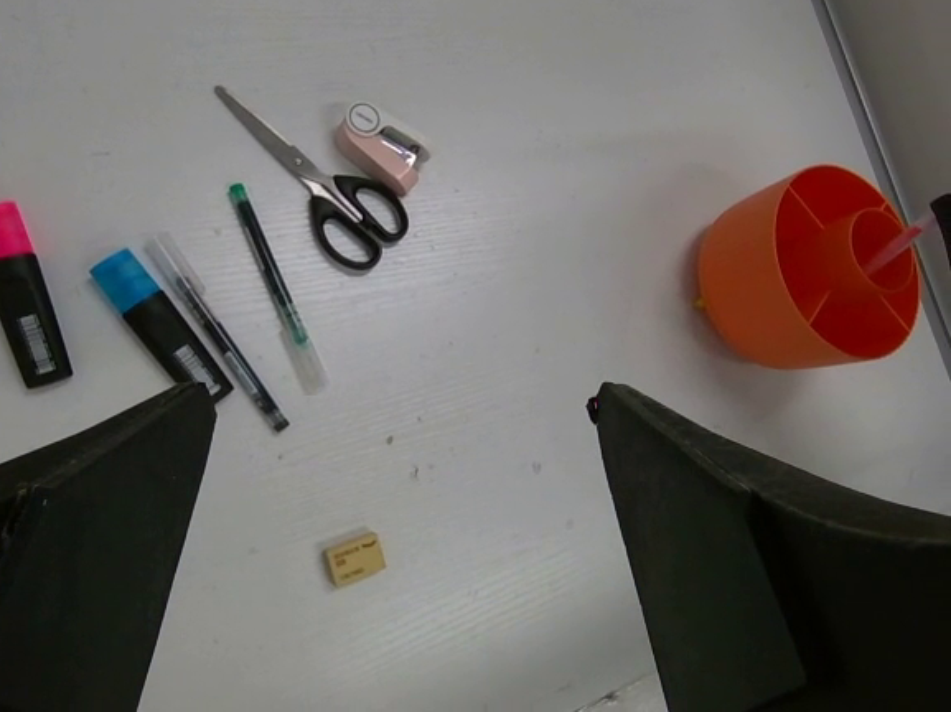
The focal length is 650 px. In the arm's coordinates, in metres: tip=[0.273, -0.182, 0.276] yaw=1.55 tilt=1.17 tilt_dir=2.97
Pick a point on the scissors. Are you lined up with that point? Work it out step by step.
Scissors: at (333, 193)
Going straight down, the gripper lands at: (272, 457)
Offset right in the image ~ 0.029 m
Offset up in the image ~ 0.174 m
Image right, in the arm's axes = (cos(yaw), sin(yaw)) = (cos(1.55), sin(1.55)) = (0.021, 1.000)
Image up, in the arm's axes = (-sin(yaw), cos(yaw)) = (-1.000, 0.021)
Move = offset right * image right + offset up * image up = 0.029 * (0.021, 1.000) + 0.174 * (-1.000, 0.021) = (-0.173, 0.033) m
New position = tip + move = (0.273, -0.182) + (-0.173, 0.033) = (0.100, -0.149) m
Distance to move = sqrt((-0.173)**2 + 0.033**2) = 0.176 m
Lined up (within 0.02 m)? 0.176 >= 0.02, so no
